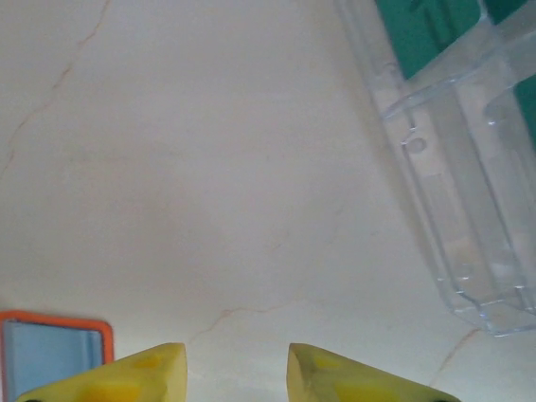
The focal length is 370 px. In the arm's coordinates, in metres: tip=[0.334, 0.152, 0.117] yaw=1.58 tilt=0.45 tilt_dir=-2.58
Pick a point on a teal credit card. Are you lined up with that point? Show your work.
Teal credit card: at (423, 27)
Where the gripper would land: (283, 276)
Gap right in the image ~ 0.061 m
Gap up in the image ~ 0.115 m
Image right, in the arm's axes = (cos(yaw), sin(yaw)) = (cos(1.58), sin(1.58)) = (-0.009, 1.000)
Image up, in the arm's axes = (-sin(yaw), cos(yaw)) = (-1.000, -0.009)
Move = gap right * image right + gap up * image up = 0.061 * (-0.009, 1.000) + 0.115 * (-1.000, -0.009) = (-0.116, 0.060) m
Goal = tip + move = (0.334, 0.152) + (-0.116, 0.060) = (0.218, 0.212) m
Distance to move = sqrt((-0.116)**2 + 0.060**2) = 0.131 m
Lined up (within 0.02 m)? 0.131 >= 0.02, so no
